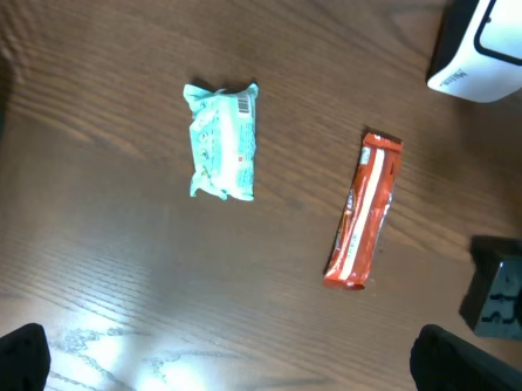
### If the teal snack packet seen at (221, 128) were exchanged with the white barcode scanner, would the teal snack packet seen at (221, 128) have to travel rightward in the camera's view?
yes

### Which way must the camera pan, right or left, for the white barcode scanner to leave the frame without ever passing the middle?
left

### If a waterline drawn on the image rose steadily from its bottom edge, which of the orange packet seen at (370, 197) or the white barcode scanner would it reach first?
the orange packet

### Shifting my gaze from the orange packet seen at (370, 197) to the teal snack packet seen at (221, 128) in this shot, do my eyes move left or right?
left

